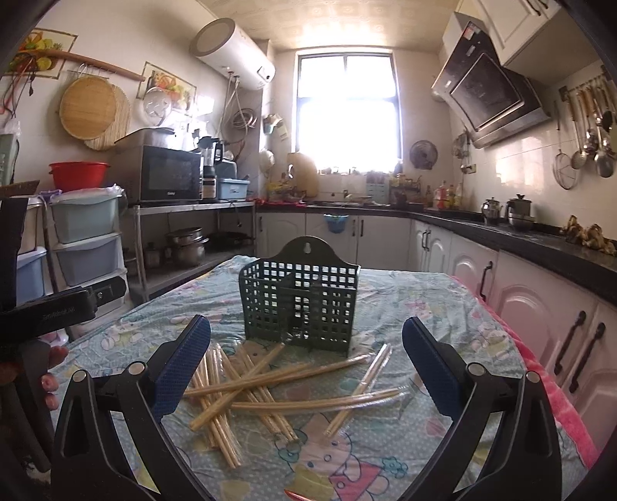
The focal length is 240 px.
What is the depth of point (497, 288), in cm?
49.2
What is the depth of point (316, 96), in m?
2.230
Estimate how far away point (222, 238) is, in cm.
174.1
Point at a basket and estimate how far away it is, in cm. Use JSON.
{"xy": [299, 295], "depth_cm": 32.9}
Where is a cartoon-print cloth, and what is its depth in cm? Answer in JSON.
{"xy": [384, 448], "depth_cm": 16.1}
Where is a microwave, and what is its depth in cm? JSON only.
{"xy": [150, 173], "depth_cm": 84.7}
